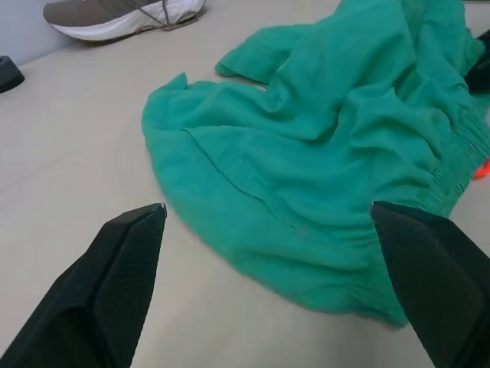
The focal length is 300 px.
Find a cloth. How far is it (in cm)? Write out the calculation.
Location: (364, 116)
Opposite edges: (152, 163), (481, 163)
Apparent size = 481 - 152 = 329 px
True size ≈ 22.8 cm
Depth = focal length × true size / apparent size = 300 × 22.8 / 329 = 20.8 cm
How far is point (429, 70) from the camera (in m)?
0.225
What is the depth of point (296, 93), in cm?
24.0
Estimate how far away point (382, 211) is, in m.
0.096
